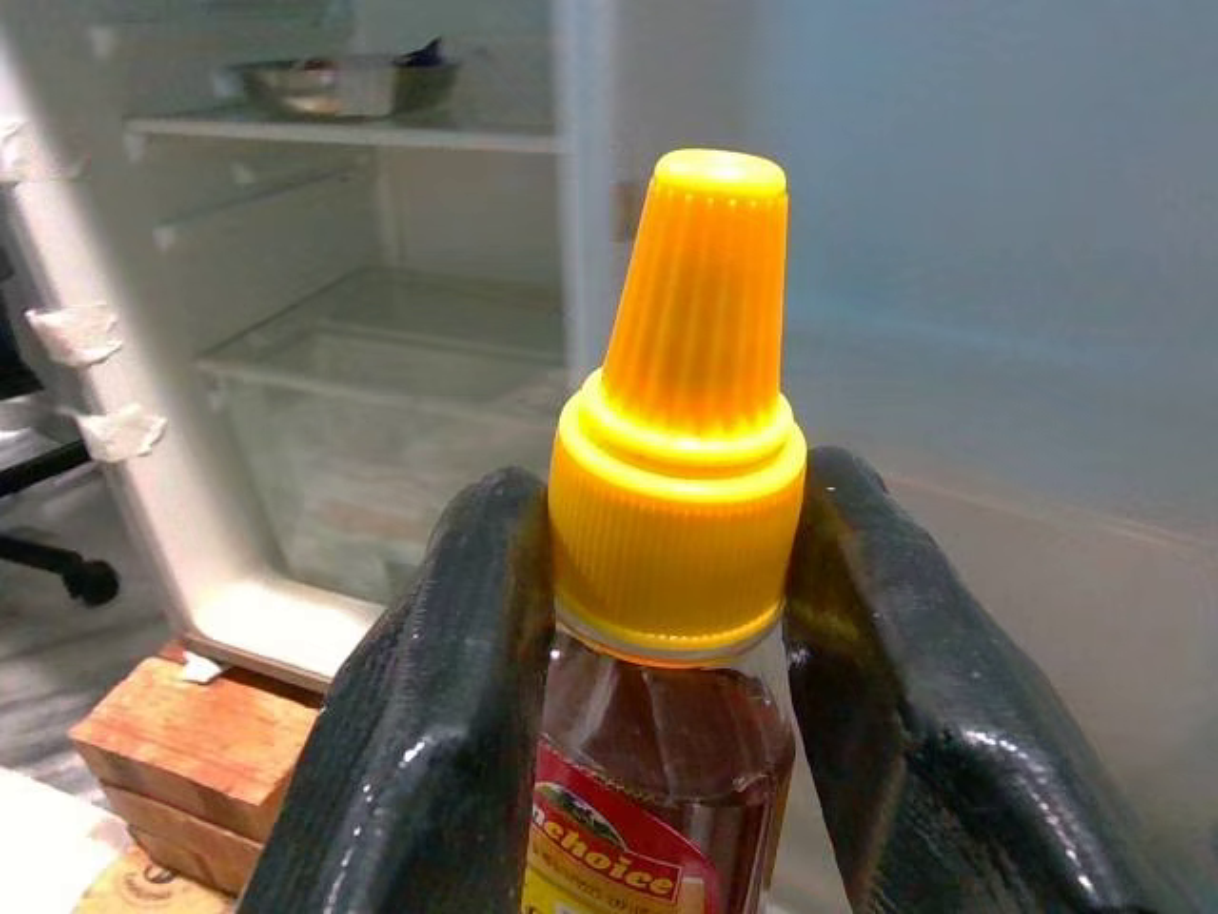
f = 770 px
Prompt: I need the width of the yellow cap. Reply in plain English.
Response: Width-wise, the yellow cap comes in at 0.02 m.

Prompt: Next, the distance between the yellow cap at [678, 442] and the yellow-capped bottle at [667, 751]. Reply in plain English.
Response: Straight-line distance, the yellow cap at [678, 442] to the yellow-capped bottle at [667, 751]: 0.04 m.

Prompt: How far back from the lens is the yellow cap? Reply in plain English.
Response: The picture puts the yellow cap at a depth of 0.07 m.

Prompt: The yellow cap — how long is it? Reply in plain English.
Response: The span of the yellow cap along its longest direction is 0.05 m.

